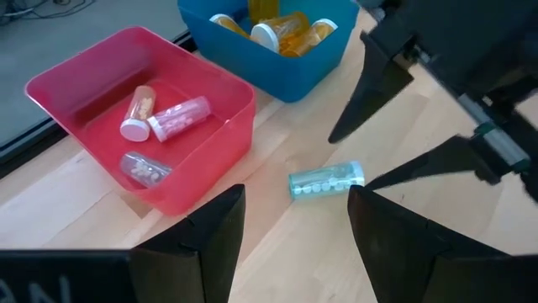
- Should the hand be moved left or right to match up with the white cap near column 133, row 129?
- Left
- What's the distance from the claw tips to the red bin near column 82, row 91?
- 28.0 centimetres
- how much to nudge the hand left or right for the pink bottle
- 11.3 centimetres left
- Fingertips: closer than 9 centimetres to the blue bin near column 284, row 76?
- No
- What forward distance along the gripper's axis separates the fingertips from the pink bottle?
- 17.4 centimetres
